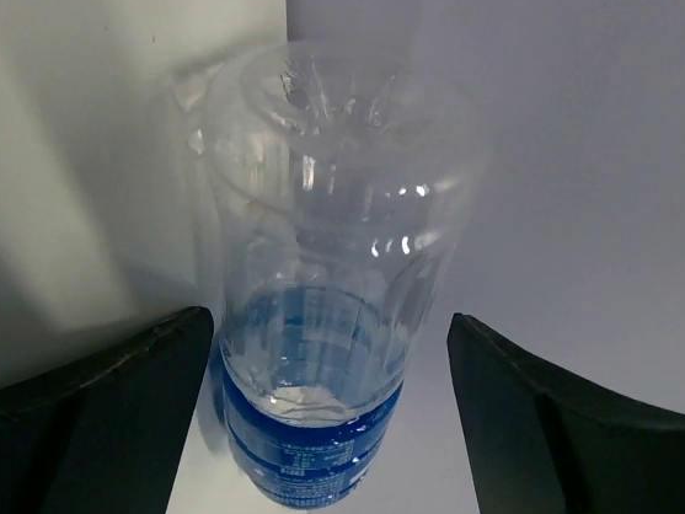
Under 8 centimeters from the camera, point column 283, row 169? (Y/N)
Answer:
N
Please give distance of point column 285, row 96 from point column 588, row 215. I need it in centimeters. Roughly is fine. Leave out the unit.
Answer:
9
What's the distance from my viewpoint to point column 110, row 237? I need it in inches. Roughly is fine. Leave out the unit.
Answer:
4
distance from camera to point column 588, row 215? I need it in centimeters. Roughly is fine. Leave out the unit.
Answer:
14
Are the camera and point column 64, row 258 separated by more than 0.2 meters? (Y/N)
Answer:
N
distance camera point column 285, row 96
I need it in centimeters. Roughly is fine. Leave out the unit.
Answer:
14
